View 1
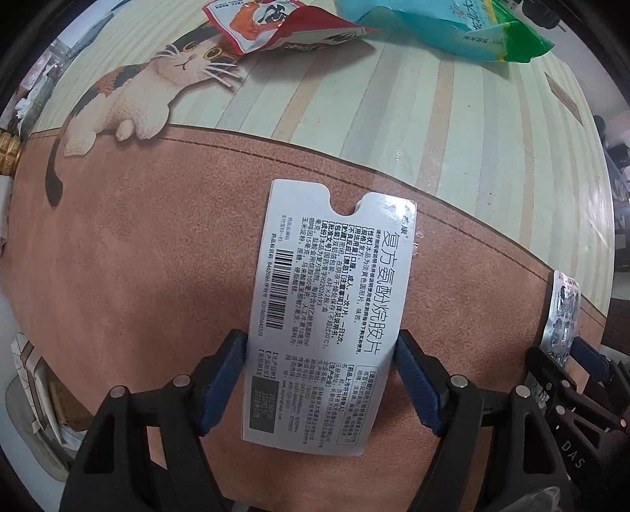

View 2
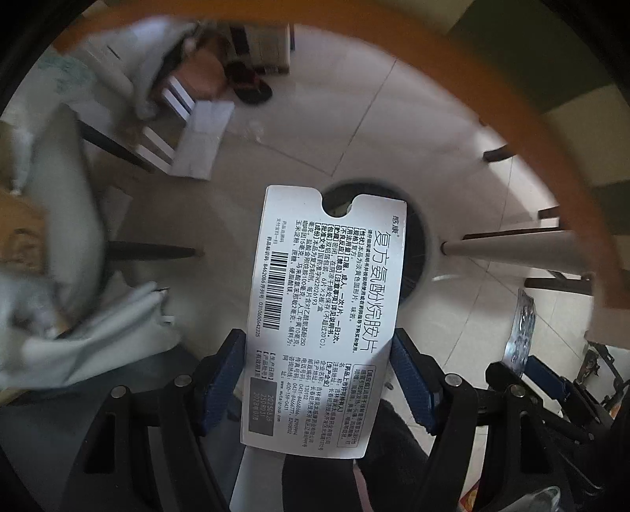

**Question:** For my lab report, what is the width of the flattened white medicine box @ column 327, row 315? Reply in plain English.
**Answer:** Somewhere near 7.2 centimeters.

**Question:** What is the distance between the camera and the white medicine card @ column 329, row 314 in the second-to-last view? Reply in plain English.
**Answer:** 11.2 centimeters from the camera.

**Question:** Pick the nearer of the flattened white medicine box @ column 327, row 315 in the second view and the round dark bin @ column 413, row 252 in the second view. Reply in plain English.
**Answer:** The flattened white medicine box is closer to the camera.

